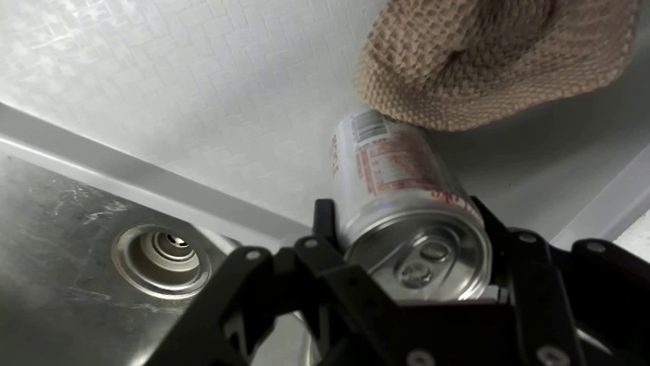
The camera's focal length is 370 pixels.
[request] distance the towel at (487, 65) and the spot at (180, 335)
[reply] ~0.175m
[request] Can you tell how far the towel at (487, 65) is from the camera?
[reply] ~0.182m
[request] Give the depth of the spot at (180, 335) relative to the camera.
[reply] ~0.084m
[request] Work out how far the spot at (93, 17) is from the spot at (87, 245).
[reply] ~0.343m
